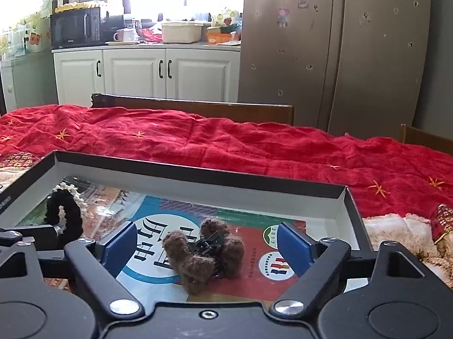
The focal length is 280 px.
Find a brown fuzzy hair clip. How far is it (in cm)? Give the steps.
Position in the image: (217, 256)
Endpoints: (172, 268), (240, 238)
Size in the image = √((240 − 172)² + (268 − 238)²) = 74 px
Physical size ≈ 5.1 cm
Distance from the camera = focal length × physical size / size in the image = 280 × 5.1 / 74 = 19.3 cm
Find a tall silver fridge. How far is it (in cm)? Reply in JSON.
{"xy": [336, 6], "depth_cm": 98.7}
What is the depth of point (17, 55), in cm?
153.0
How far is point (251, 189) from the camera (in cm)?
26.1
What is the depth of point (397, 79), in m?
1.057
